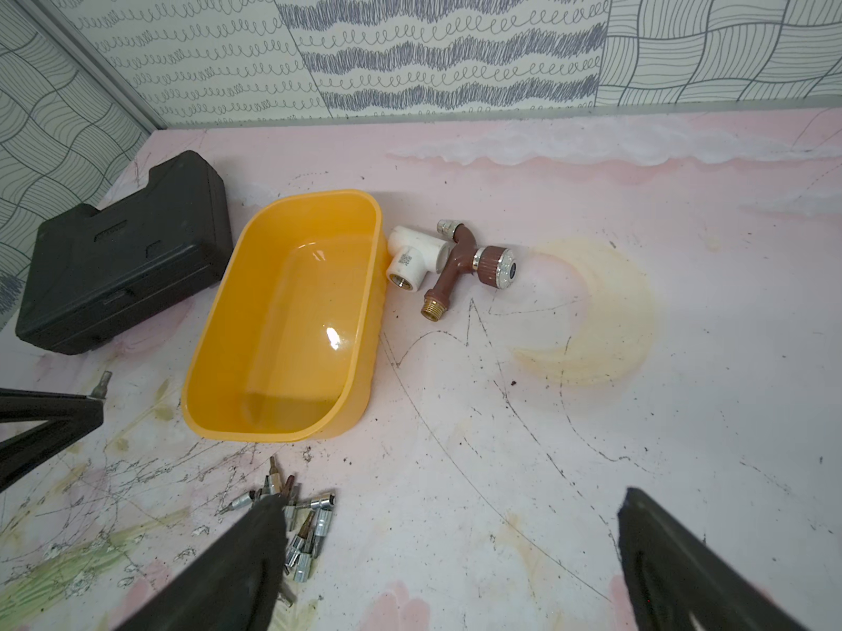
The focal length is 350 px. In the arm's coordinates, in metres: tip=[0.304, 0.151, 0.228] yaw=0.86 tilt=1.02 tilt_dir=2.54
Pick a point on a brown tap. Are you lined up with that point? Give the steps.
Brown tap: at (493, 261)
Spot straight below the gripper: (499, 529)
Gap right in the image ≈ 0.011 m
Gap up in the image ≈ 0.207 m
Image right, in the arm's axes = (cos(yaw), sin(yaw)) = (cos(0.86), sin(0.86)) = (0.652, 0.758)
Image up, in the arm's axes = (-sin(yaw), cos(yaw)) = (-0.758, 0.652)
Move = gap right · image right + gap up · image up = 0.011 · (0.652, 0.758) + 0.207 · (-0.758, 0.652) = (-0.150, 0.143) m
New position = tip + move = (0.304, 0.151) + (-0.150, 0.143) = (0.154, 0.294) m
Length of the move = √((-0.150)² + 0.143²) = 0.207 m
Lined up (within 0.02 m)? 0.207 ≥ 0.02, so no
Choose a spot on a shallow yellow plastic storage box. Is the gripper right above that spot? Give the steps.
Shallow yellow plastic storage box: at (279, 377)
Spot straight below the gripper: (499, 529)
Gap right in the image ≈ -0.220 m
Gap up in the image ≈ 0.127 m
Image right, in the arm's axes = (cos(yaw), sin(yaw)) = (cos(0.86), sin(0.86)) = (0.652, 0.758)
Image up, in the arm's axes = (-sin(yaw), cos(yaw)) = (-0.758, 0.652)
Move = gap right · image right + gap up · image up = -0.220 · (0.652, 0.758) + 0.127 · (-0.758, 0.652) = (-0.240, -0.084) m
New position = tip + move = (0.304, 0.151) + (-0.240, -0.084) = (0.064, 0.067) m
Length of the move = √((-0.240)² + (-0.084)²) = 0.254 m
Lined up (within 0.02 m)? 0.254 ≥ 0.02, so no
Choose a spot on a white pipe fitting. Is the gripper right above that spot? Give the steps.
White pipe fitting: at (419, 253)
Spot straight below the gripper: (499, 529)
Gap right in the image ≈ -0.065 m
Gap up in the image ≈ 0.230 m
Image right, in the arm's axes = (cos(yaw), sin(yaw)) = (cos(0.86), sin(0.86)) = (0.652, 0.758)
Image up, in the arm's axes = (-sin(yaw), cos(yaw)) = (-0.758, 0.652)
Move = gap right · image right + gap up · image up = -0.065 · (0.652, 0.758) + 0.230 · (-0.758, 0.652) = (-0.217, 0.101) m
New position = tip + move = (0.304, 0.151) + (-0.217, 0.101) = (0.087, 0.252) m
Length of the move = √((-0.217)² + 0.101²) = 0.239 m
Lined up (within 0.02 m)? 0.239 ≥ 0.02, so no
